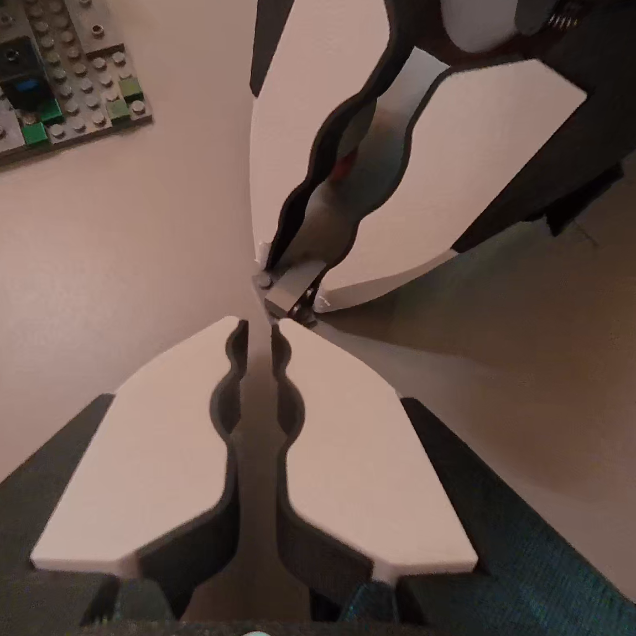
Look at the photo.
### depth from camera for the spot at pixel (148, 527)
The spot at pixel (148, 527) sits about 6.2cm away.

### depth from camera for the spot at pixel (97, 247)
The spot at pixel (97, 247) sits about 16.0cm away.

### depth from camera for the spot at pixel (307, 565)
The spot at pixel (307, 565) sits about 6.9cm away.

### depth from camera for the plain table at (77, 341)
The plain table at (77, 341) sits about 14.8cm away.

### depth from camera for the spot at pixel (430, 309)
The spot at pixel (430, 309) sits about 17.4cm away.

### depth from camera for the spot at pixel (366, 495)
The spot at pixel (366, 495) sits about 7.3cm away.

